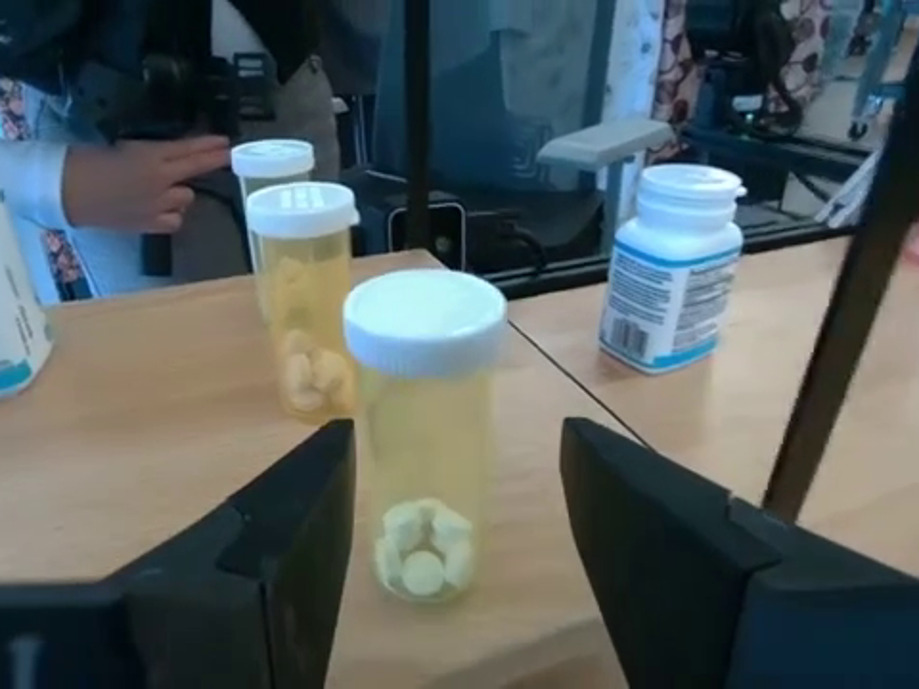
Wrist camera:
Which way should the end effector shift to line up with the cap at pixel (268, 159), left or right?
left
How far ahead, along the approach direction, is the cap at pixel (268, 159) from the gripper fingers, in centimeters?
10.7
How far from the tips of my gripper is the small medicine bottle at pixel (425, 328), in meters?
0.027
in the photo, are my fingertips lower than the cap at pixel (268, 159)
yes
